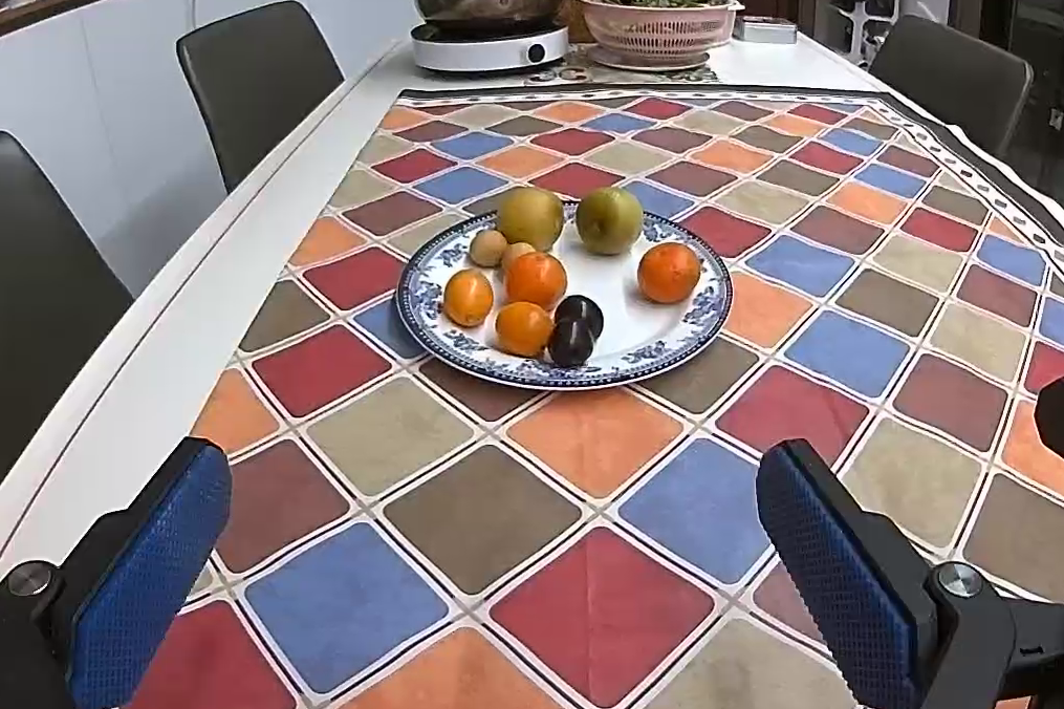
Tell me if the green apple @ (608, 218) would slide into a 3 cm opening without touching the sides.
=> no
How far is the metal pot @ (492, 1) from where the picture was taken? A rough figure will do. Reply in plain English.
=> Around 89 cm.
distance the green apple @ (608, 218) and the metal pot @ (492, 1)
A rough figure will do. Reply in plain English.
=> 57 cm
